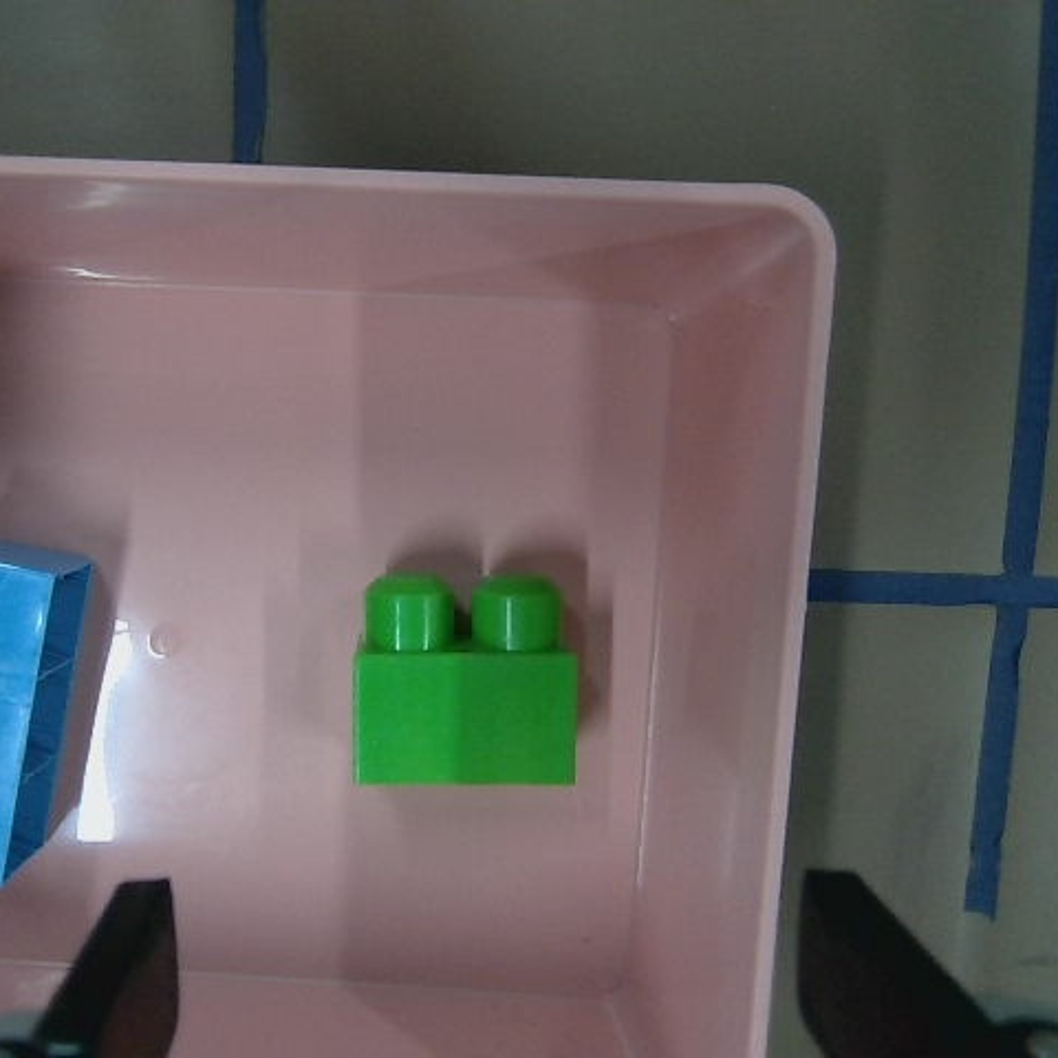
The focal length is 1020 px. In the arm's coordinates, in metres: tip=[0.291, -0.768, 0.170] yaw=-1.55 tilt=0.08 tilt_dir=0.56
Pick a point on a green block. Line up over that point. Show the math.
Green block: at (477, 710)
Going straight down, the gripper lands at: (470, 726)
Error right in the image ≈ 0.002 m
Error up in the image ≈ 0.004 m
Image right, in the arm's axes = (cos(yaw), sin(yaw)) = (cos(-1.55), sin(-1.55)) = (0.021, -1.000)
Image up, in the arm's axes = (-sin(yaw), cos(yaw)) = (1.000, 0.021)
Move = error right × image right + error up × image up = 0.002 × (0.021, -1.000) + 0.004 × (1.000, 0.021) = (0.004, -0.002) m
New position = tip + move = (0.291, -0.768) + (0.004, -0.002) = (0.295, -0.770) m
Distance to move = √(0.004² + (-0.002)²) = 0.004 m
Lined up before moving (within 0.02 m)? 0.004 < 0.02, so yes
